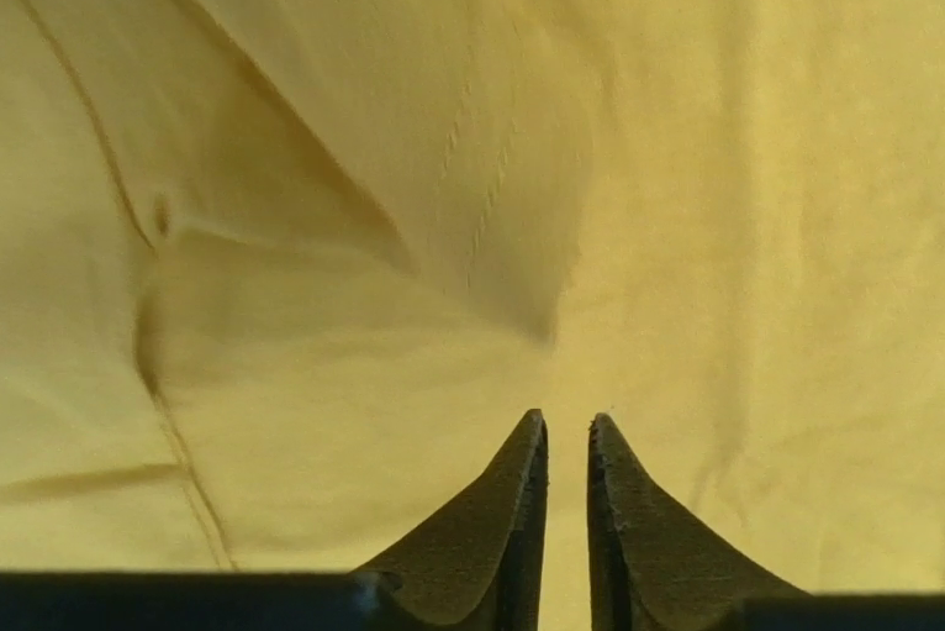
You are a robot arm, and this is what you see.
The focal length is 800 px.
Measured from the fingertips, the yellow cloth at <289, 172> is 0.07 m away.
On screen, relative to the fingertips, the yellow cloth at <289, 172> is higher.
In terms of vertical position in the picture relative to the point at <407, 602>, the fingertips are further up.
